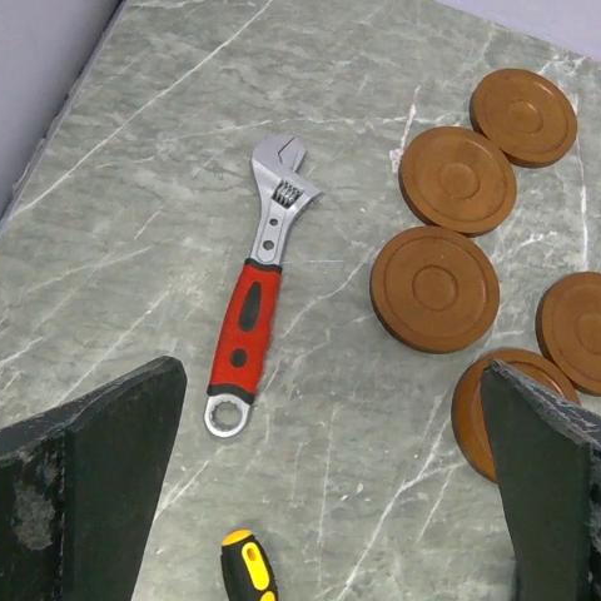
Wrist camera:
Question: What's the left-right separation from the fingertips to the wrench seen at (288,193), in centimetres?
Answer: 4.9 cm to the left or so.

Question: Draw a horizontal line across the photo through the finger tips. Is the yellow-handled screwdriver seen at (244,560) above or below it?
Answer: In the photo, the yellow-handled screwdriver seen at (244,560) is below the finger tips.

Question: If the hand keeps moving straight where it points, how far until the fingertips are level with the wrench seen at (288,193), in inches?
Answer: About 10.7 in along the axis.

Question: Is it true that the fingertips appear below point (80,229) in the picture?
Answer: Yes.

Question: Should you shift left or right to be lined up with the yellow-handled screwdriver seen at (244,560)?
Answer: Left, no doubt.

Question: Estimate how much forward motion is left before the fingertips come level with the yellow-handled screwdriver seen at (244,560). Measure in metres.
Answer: Estimated 0.008 m.

